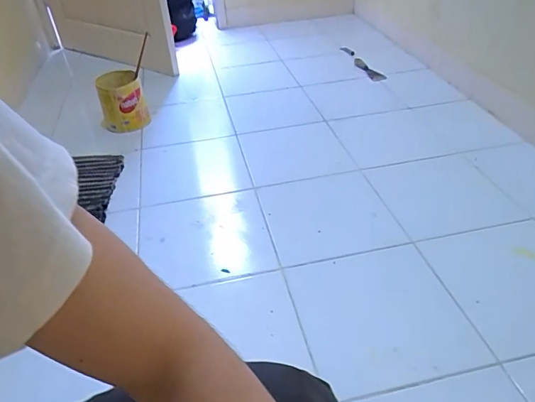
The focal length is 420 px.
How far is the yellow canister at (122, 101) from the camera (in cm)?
142.1
